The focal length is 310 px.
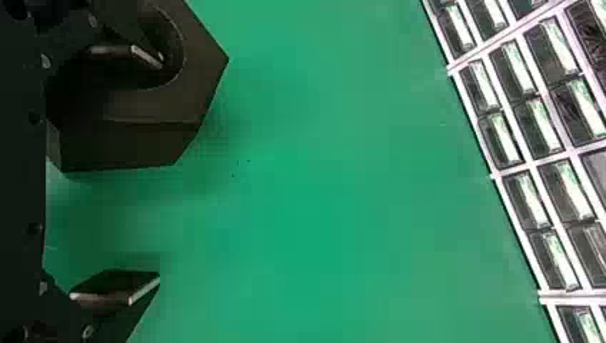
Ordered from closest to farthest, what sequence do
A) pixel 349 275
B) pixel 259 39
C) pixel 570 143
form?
pixel 349 275
pixel 259 39
pixel 570 143

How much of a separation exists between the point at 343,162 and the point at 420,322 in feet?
0.600

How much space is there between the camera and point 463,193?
39.1 centimetres

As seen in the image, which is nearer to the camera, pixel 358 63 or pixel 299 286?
pixel 299 286

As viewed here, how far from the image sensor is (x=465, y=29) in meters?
0.424

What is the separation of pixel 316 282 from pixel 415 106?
0.257m

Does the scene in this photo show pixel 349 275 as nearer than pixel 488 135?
Yes

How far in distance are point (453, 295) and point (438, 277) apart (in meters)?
0.029

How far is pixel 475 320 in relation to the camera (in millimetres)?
344

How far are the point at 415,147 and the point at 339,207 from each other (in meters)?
0.137

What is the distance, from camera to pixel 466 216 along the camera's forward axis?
382 millimetres

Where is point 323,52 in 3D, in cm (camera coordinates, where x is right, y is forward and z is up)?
(2.2, 35.7, 14.2)

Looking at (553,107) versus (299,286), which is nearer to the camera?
(299,286)

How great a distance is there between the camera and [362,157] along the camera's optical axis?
337mm

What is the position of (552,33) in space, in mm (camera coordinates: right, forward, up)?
(286, 352, 163)

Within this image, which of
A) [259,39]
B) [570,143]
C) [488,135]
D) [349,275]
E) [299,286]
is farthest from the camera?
[488,135]

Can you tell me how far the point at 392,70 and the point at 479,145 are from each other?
0.163m

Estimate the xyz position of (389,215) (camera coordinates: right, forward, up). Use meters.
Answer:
(0.091, 0.331, -0.044)

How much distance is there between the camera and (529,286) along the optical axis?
393mm

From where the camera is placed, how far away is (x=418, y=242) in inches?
13.27

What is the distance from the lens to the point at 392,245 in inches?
12.70

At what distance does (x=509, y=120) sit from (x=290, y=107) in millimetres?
289

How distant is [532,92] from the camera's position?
37.2 cm
